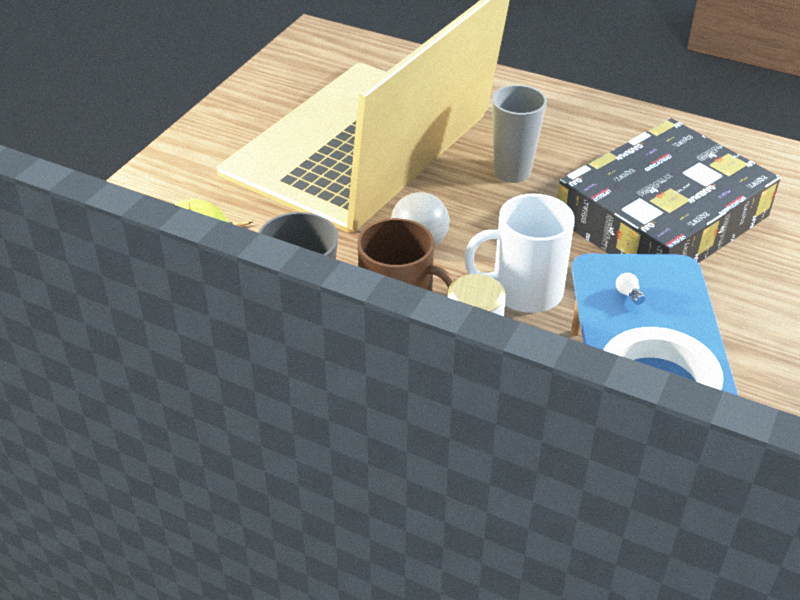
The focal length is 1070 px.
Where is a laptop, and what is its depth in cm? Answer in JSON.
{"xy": [386, 125], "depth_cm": 119.5}
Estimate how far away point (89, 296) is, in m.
0.589
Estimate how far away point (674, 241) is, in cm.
116.3
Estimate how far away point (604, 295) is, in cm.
105.0
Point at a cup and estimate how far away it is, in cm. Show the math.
Position in the image: (516, 130)
Edge pixels: (519, 85), (519, 181)
Size in pixels = 181 - 85 = 96 px
Real size ~ 11.7 cm
Depth = focal length * real size / size in pixels = 1070 * 11.7 / 96 = 130.4 cm
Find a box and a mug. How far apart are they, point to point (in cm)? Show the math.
Box: pixel (668, 195), depth ~ 122.3 cm
Mug: pixel (529, 258), depth ~ 111.4 cm
Offset in the image plane ~ 18.8 cm
Depth offset = 122.3 - 111.4 = 10.9 cm
Total distance = sqrt(offset in the image plane**2 + depth offset**2) = sqrt(18.8**2 + 10.9**2) = 21.7 cm
